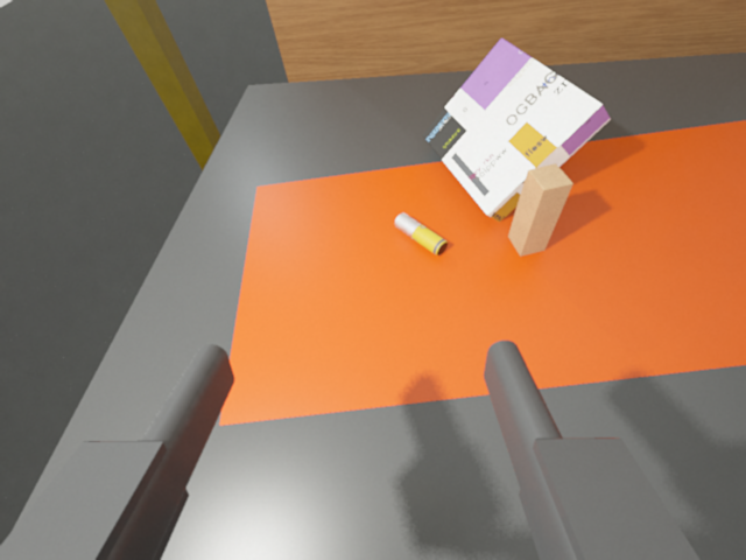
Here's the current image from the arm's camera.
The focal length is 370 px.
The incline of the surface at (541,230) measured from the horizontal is 90°.
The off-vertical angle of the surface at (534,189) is 1°.
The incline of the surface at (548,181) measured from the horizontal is 1°.
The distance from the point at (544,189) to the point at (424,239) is 0.098 metres.
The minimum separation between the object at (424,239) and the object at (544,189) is 0.053 metres.
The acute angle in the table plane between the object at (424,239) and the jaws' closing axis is 48°.
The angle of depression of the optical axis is 54°.
